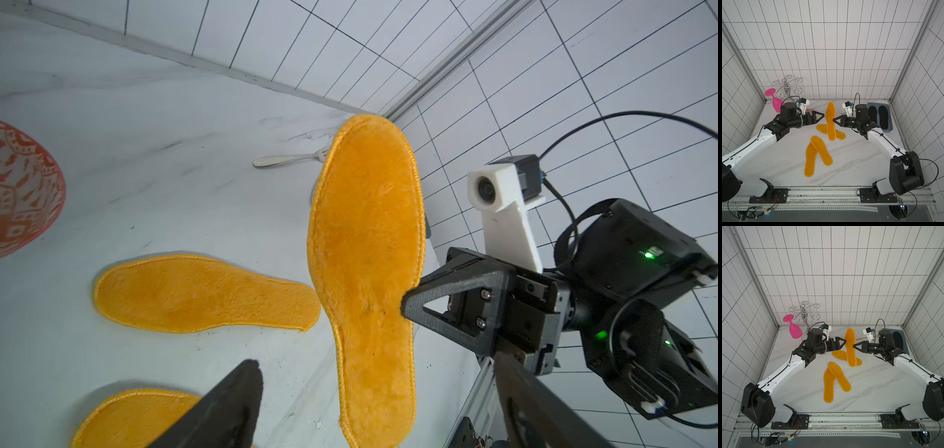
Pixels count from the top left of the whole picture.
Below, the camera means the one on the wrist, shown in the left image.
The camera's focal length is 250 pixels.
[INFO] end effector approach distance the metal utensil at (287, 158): 15.1 in
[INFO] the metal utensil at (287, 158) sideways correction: 5.8 in to the left
